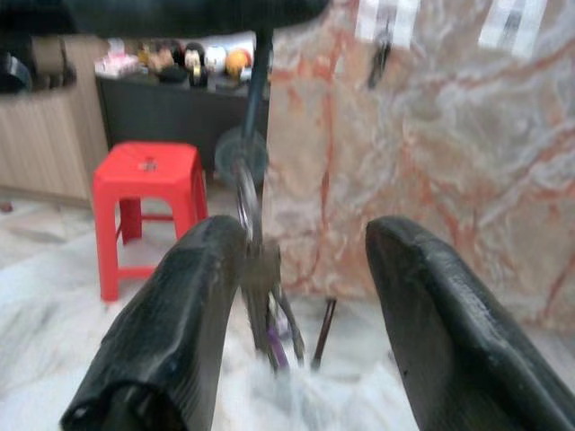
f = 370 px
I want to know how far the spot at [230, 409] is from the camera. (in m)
I'd say 0.924 m.

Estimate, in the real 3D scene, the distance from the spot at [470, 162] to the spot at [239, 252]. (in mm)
Somewhere around 793 mm.

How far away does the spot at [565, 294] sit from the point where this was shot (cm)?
Around 88.0 cm.

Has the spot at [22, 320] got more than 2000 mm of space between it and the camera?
no

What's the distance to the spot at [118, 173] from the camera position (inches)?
Close to 40.4 in.

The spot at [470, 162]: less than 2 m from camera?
yes

